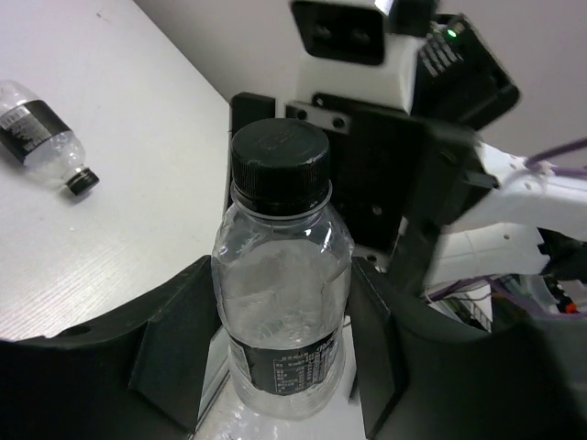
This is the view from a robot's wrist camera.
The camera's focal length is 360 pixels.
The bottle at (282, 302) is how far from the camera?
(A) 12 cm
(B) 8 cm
A
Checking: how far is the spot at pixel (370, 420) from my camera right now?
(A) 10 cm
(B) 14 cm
A
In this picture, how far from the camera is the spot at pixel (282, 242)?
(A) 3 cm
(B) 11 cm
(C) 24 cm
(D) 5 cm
B
